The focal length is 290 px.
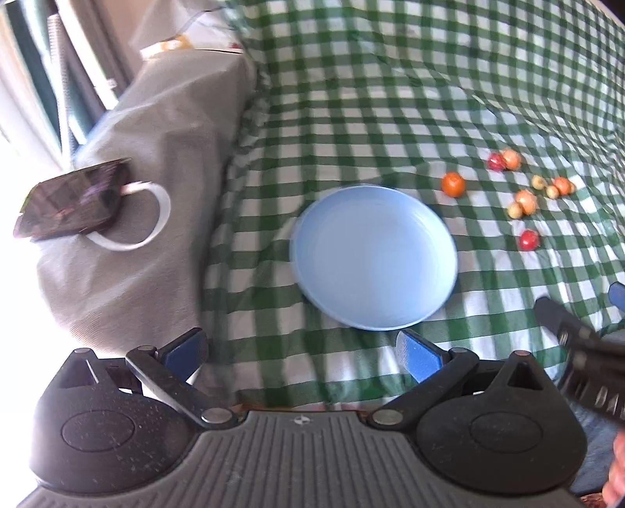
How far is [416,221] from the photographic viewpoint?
364 millimetres

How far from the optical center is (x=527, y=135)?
1.471ft

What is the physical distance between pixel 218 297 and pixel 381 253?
0.663ft

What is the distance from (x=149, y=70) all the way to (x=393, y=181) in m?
0.430

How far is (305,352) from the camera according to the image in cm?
29.8

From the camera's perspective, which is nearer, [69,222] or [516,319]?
[69,222]

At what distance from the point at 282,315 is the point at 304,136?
0.321m

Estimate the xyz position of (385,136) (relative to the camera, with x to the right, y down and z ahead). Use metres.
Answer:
(0.146, -0.222, 0.474)

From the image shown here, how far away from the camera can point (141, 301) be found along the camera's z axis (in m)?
0.210

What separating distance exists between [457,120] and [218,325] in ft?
1.906

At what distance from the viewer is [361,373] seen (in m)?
0.287

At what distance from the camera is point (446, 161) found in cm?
43.6

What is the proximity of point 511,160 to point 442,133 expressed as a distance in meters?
0.143

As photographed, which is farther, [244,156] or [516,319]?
[244,156]

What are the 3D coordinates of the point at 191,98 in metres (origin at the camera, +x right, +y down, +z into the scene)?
(-0.148, -0.212, 0.318)

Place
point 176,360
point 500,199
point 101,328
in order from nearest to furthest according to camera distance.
point 176,360 < point 101,328 < point 500,199

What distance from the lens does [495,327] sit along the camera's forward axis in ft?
0.965

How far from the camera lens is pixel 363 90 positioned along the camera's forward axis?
0.525 m

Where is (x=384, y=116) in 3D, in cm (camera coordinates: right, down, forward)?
(15.6, -28.0, 50.2)

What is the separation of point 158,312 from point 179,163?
167 millimetres

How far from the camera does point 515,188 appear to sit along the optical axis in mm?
401

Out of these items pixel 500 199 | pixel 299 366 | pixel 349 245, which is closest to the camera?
pixel 299 366
